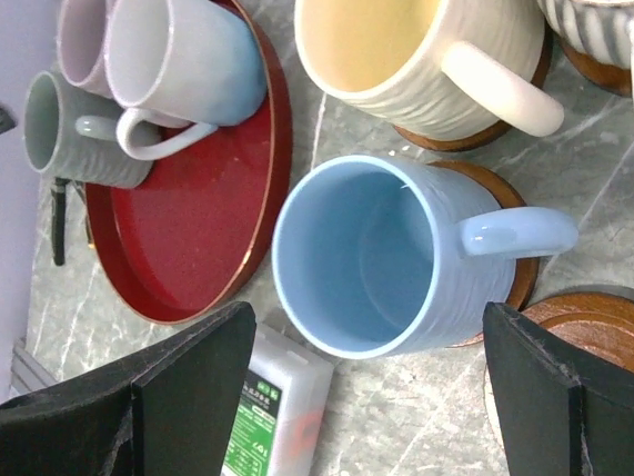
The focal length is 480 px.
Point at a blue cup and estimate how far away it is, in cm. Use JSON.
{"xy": [399, 243], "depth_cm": 29.7}
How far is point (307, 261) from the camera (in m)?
0.25
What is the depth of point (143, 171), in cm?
46.8
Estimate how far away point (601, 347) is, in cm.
23.5
